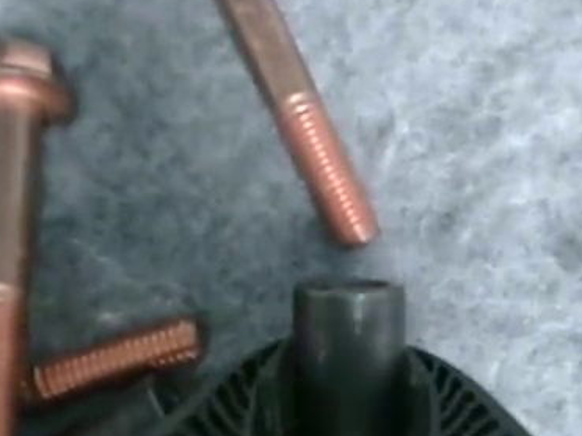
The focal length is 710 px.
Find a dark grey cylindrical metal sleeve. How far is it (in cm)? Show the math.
Location: (345, 352)
Opposite edges: (293, 398), (404, 395)
Span in pixels = sqrt((404 - 293)^2 + (398 - 395)^2) = 111 px
Physical span: about 1.8 cm
Distance = focal length * physical span / span in pixels = 710 * 1.8 / 111 = 11.5 cm
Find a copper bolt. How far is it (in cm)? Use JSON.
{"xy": [11, 85], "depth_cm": 12.4}
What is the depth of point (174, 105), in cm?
13.7
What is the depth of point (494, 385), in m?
0.131
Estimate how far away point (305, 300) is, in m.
0.113
